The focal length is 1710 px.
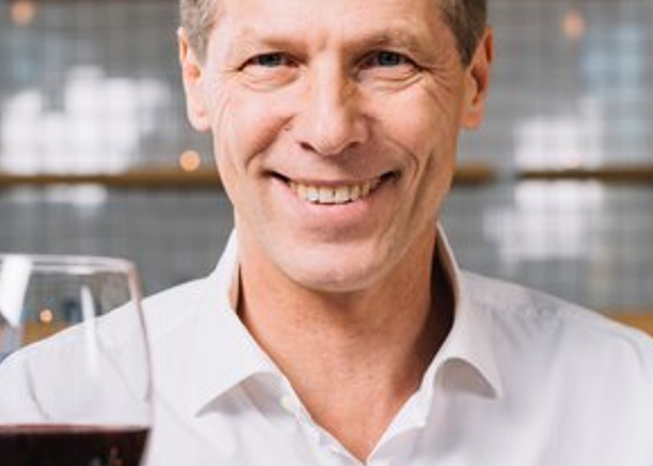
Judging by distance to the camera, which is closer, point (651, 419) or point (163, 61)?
point (651, 419)

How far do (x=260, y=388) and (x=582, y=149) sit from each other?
396cm

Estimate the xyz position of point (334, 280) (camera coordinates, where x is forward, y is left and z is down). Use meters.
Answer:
(1.32, -0.01, 0.04)

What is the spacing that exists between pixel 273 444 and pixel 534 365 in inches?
9.7

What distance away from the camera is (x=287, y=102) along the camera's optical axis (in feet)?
4.30

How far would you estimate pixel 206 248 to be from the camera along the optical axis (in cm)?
513

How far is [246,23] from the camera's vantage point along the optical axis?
1.30m

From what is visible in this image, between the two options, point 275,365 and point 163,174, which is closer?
point 275,365

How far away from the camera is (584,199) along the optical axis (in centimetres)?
517

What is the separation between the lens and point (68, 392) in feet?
2.50

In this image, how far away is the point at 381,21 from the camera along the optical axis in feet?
4.25

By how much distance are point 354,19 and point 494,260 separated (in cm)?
389

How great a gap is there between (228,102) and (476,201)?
3827 millimetres

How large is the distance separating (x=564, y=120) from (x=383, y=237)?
395 cm

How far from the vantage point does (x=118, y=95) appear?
5185 millimetres

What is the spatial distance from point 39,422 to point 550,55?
458 centimetres

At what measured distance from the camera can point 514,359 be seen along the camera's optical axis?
1438 mm

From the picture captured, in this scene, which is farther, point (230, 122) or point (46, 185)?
point (46, 185)

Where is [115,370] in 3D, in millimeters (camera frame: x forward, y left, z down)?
(758, 94, 61)

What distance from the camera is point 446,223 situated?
511 centimetres

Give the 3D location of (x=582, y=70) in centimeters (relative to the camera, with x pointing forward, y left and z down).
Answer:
(520, -78, -49)
